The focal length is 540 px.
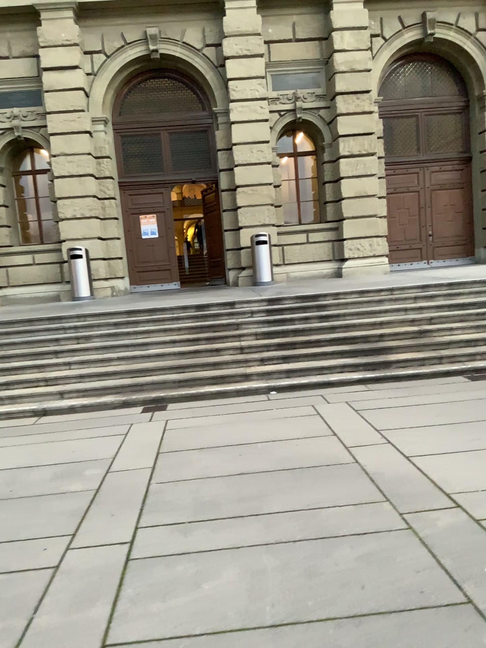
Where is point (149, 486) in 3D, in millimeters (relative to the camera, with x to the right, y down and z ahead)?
(-714, 1304, 4145)

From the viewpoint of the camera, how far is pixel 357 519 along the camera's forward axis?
3.37 meters

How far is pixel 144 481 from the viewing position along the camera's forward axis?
425cm

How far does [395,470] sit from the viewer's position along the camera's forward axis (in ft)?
13.4

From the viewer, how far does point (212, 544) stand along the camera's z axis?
319 cm

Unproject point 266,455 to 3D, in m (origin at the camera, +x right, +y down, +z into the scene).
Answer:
(0.20, 1.19, 4.61)

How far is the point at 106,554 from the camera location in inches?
125

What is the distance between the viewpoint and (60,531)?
3.51m

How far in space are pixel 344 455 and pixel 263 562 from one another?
66.9 inches

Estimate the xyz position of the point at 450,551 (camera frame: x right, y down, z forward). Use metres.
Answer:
(1.13, 1.27, 2.91)

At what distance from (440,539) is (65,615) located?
2.04 m

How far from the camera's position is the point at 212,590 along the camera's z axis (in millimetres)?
2730

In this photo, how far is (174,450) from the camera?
489 centimetres

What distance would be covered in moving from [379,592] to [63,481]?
9.01ft

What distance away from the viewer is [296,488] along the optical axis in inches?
154
